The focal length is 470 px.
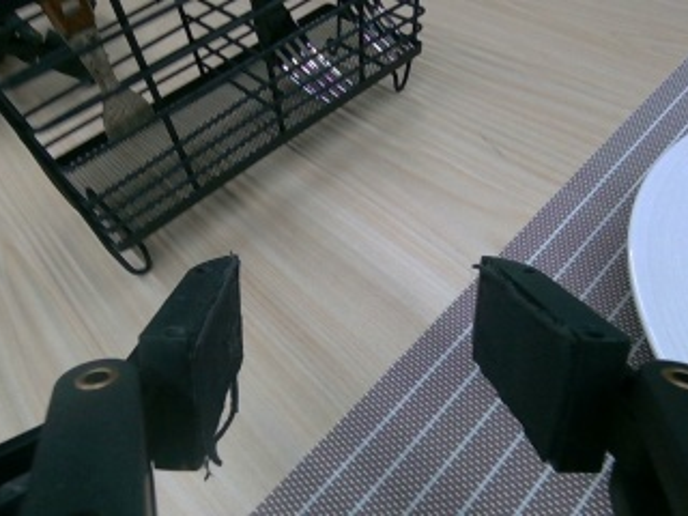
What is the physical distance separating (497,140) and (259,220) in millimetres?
136

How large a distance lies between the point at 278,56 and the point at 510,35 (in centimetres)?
16.9

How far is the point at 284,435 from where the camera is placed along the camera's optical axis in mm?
175

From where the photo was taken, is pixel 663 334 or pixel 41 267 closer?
pixel 663 334

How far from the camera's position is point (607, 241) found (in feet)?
0.708

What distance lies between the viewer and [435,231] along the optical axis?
0.227 metres

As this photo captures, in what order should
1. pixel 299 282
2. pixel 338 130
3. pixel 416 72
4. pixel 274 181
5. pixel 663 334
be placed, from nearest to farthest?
pixel 663 334, pixel 299 282, pixel 274 181, pixel 338 130, pixel 416 72

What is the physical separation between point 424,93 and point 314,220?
0.382ft

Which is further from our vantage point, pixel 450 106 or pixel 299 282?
pixel 450 106

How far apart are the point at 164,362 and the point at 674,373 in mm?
75

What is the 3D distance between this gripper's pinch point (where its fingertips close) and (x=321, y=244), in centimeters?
11.6

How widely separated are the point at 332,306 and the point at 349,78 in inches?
5.17

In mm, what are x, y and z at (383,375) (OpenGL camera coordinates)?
(15, -46, -186)

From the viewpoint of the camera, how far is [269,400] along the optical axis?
0.603 feet

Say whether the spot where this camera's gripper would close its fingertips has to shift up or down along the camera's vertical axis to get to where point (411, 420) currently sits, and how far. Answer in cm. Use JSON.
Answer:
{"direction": "down", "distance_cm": 5.4}

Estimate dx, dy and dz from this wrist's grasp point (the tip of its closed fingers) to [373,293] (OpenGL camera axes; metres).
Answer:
(0.010, -0.009, -0.096)

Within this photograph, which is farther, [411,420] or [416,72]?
[416,72]

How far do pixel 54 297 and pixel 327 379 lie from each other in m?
0.142

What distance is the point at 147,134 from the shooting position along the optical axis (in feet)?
0.939

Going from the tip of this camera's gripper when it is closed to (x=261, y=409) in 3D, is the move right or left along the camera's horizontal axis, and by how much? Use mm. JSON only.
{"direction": "left", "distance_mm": 35}

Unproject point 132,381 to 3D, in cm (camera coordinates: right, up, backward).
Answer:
(-2.9, -1.7, -6.3)

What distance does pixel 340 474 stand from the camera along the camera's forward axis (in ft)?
0.546

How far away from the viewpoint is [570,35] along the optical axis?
0.311m

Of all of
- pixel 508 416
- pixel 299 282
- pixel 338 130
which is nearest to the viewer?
pixel 508 416

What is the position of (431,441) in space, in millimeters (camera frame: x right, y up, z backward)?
(31, -67, -171)

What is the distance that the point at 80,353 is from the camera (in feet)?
0.658

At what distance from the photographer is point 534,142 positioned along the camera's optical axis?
256 mm
